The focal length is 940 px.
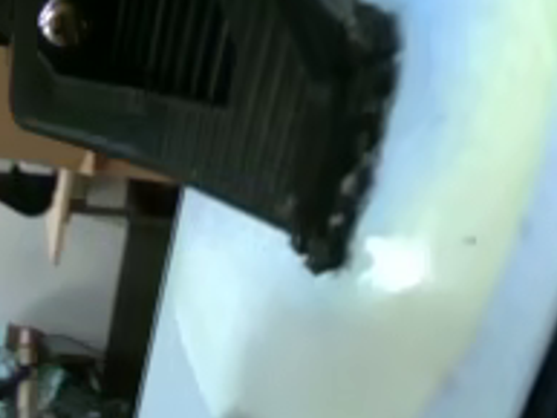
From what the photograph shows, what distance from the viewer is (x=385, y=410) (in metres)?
0.069

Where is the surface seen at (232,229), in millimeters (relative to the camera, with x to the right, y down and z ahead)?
(-5, 2, 100)

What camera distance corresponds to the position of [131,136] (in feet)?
0.325

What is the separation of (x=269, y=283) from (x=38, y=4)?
0.052 metres

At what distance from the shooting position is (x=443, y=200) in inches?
2.47

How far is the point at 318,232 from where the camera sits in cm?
7.3

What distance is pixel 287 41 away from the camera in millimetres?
70

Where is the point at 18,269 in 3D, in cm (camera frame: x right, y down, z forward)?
(-97.5, 22.2, 356.4)

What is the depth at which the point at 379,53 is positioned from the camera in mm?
69

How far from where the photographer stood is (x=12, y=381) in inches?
103.09

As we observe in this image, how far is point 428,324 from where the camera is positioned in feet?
0.209

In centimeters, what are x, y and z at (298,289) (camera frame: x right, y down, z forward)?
(0.2, 0.7, 8.3)

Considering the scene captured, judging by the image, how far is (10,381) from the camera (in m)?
2.610

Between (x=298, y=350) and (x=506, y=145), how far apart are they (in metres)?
0.033
